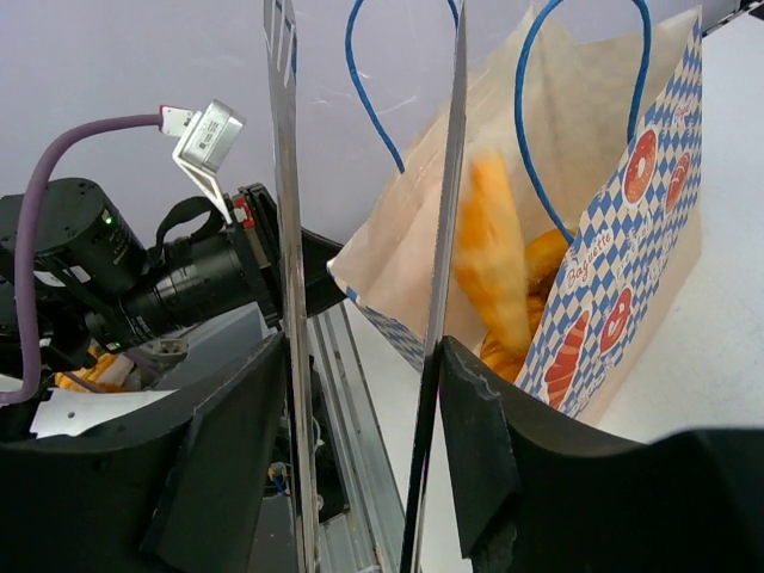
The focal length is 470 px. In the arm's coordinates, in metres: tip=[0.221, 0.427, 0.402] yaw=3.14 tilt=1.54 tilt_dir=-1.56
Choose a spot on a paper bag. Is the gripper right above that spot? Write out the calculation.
Paper bag: pixel (627, 193)
Where the gripper would land: (562, 538)
Offset right in the image ≈ 0.112 m
Offset up in the image ≈ 0.142 m
Image right, in the arm's axes = (cos(yaw), sin(yaw)) = (cos(3.14), sin(3.14)) = (-1.000, 0.002)
Image up, in the arm's axes = (-sin(yaw), cos(yaw)) = (-0.002, -1.000)
Move = offset right × image right + offset up × image up = 0.112 × (-1.000, 0.002) + 0.142 × (-0.002, -1.000) = (-0.112, -0.142) m
Target = tip + move = (0.221, 0.427) + (-0.112, -0.142) = (0.109, 0.285) m
Length of the move = √((-0.112)² + (-0.142)²) = 0.181 m
Lined up (within 0.02 m)? 0.181 ≥ 0.02, so no
